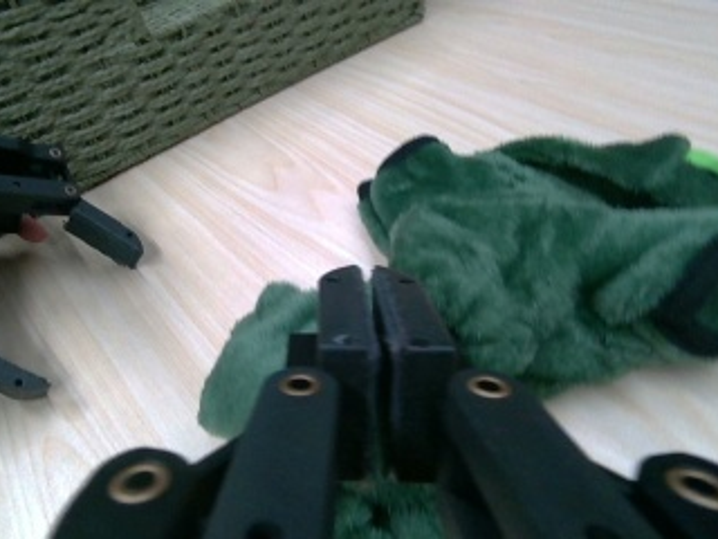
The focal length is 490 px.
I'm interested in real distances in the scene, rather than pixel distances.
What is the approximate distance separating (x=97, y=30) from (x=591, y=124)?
29.6 cm

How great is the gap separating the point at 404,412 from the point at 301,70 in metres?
0.344

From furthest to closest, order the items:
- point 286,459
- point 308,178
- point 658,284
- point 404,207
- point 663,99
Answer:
point 663,99, point 308,178, point 404,207, point 658,284, point 286,459

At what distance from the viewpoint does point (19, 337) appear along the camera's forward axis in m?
0.235

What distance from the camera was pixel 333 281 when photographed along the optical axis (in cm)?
9.5

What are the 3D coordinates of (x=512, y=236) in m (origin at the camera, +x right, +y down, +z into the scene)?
(0.059, -0.013, 0.195)

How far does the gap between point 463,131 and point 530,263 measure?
6.12 inches

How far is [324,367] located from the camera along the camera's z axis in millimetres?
74

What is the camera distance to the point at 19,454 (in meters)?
0.195

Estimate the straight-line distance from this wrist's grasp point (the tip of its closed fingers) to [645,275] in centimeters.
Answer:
10.7

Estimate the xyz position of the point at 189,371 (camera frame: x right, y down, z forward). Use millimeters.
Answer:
(-77, 46, 215)

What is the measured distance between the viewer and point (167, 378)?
8.43 inches

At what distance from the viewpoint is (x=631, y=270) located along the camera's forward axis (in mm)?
169

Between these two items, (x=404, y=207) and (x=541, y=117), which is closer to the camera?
(x=404, y=207)

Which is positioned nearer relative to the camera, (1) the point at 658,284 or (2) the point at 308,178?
(1) the point at 658,284

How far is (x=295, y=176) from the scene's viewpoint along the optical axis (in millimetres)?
300

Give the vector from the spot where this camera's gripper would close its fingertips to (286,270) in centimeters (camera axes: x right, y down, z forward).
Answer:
(-3.7, -0.6, 13.8)

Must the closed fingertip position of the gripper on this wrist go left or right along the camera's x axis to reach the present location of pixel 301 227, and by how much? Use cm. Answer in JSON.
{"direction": "left", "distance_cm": 3.1}

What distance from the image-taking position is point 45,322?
0.788 ft

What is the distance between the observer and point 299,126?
1.099 ft

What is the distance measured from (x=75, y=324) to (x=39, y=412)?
0.048m

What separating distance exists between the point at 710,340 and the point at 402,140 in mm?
197

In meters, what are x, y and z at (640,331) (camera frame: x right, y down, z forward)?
(0.098, 0.022, 0.178)

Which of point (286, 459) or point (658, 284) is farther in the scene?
point (658, 284)

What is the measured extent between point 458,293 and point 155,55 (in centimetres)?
24.2

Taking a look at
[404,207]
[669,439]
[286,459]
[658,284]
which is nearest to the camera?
[286,459]

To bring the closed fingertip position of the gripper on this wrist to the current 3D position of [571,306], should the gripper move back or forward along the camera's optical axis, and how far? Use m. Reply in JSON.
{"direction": "forward", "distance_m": 0.069}
